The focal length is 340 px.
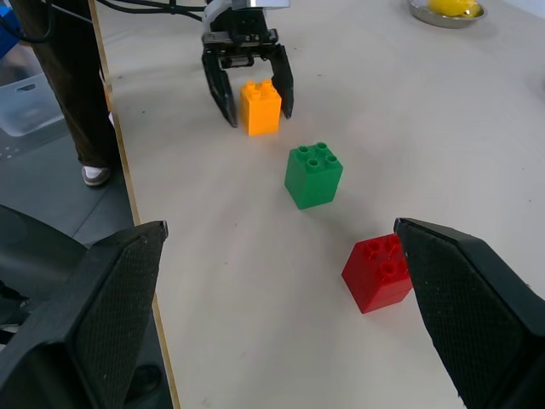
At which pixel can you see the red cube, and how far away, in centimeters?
[378, 272], 18.9 centimeters

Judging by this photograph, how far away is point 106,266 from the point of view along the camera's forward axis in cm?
6.9

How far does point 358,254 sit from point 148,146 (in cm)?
20.7

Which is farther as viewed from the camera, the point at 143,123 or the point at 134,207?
the point at 143,123

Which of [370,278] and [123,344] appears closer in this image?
[123,344]

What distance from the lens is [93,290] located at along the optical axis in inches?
2.46

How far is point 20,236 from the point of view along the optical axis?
1.247ft

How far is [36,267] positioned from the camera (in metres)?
0.381

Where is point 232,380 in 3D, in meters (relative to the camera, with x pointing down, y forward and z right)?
(0.096, 0.181, -0.019)

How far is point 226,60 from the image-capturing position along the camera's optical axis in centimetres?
32.9

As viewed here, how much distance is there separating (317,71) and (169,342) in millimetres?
353

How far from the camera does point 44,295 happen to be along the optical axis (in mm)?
399

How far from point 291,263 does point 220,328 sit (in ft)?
0.212

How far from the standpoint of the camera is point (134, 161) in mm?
288

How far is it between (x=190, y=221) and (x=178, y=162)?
0.222ft

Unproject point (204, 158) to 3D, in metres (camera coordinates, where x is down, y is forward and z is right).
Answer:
(-0.039, 0.299, -0.055)

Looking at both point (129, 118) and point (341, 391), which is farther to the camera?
point (129, 118)

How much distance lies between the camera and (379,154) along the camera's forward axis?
318mm
